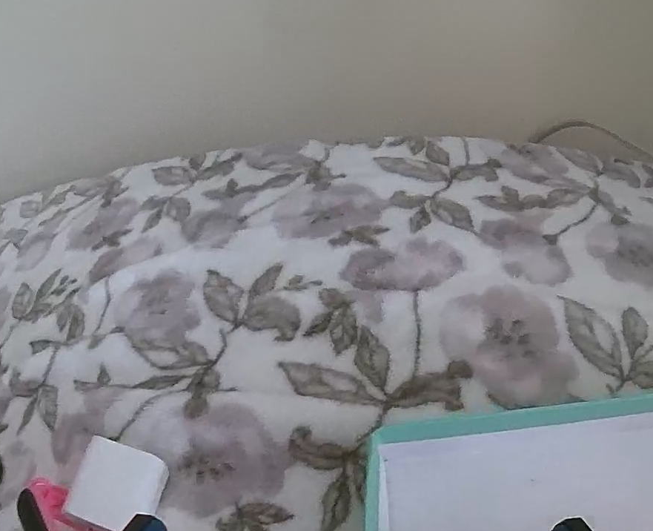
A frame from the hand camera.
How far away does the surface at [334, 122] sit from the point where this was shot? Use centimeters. 41.2 cm
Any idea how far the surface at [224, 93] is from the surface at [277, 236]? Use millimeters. 192 mm
